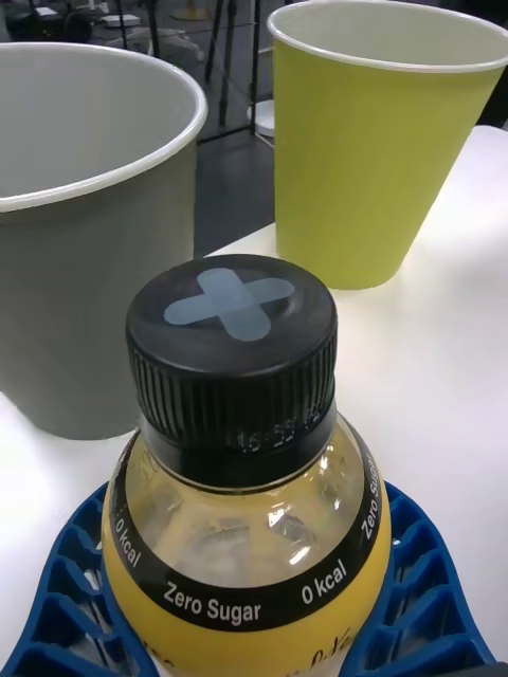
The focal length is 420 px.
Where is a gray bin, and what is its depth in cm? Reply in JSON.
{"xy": [69, 215], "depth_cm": 17.2}
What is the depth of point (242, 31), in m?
2.917
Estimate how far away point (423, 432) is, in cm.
35.3
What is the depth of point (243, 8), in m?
2.801
